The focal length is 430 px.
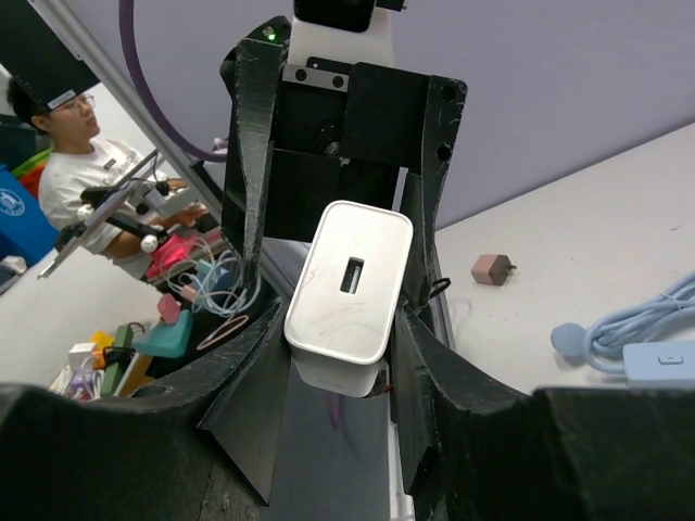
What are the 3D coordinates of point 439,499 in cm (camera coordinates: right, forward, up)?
(1.3, 6.7, -3.8)

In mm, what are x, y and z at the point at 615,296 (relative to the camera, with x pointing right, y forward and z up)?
(312, 509, -46)

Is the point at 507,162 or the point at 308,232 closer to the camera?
the point at 308,232

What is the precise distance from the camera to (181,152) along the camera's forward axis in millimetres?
663

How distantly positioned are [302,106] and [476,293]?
47.4 centimetres

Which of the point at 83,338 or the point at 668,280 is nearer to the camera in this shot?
the point at 668,280

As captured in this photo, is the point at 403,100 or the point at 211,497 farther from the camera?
the point at 403,100

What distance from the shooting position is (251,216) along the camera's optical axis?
0.580ft

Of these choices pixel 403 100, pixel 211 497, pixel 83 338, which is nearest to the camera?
pixel 211 497

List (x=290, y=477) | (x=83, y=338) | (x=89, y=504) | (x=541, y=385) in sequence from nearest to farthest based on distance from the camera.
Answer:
1. (x=89, y=504)
2. (x=541, y=385)
3. (x=290, y=477)
4. (x=83, y=338)

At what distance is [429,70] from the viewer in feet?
2.151

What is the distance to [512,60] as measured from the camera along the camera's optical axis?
2.114ft

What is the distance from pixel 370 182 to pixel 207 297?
73.3cm

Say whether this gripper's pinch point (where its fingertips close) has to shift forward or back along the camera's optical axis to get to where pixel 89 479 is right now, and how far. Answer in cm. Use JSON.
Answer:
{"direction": "back", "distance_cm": 10.7}

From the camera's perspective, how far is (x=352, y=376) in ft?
0.434

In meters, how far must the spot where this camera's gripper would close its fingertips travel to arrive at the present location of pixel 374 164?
0.114

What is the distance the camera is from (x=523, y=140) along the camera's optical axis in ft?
2.342

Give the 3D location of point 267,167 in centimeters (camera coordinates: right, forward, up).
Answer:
(-4.0, 19.4, 4.1)

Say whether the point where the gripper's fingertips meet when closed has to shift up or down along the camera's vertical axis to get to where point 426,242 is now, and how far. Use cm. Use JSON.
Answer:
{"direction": "up", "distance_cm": 2.5}

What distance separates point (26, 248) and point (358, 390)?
8.803ft

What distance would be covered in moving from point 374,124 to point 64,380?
1.332 meters

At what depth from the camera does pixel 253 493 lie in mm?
91

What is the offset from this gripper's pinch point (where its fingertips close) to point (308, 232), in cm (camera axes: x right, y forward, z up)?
(-2.1, 9.3, 3.3)

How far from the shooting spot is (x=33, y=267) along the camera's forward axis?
7.521ft

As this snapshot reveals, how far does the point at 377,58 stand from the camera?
234 millimetres

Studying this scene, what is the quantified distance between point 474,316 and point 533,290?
0.088 meters

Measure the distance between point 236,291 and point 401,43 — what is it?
58.1cm
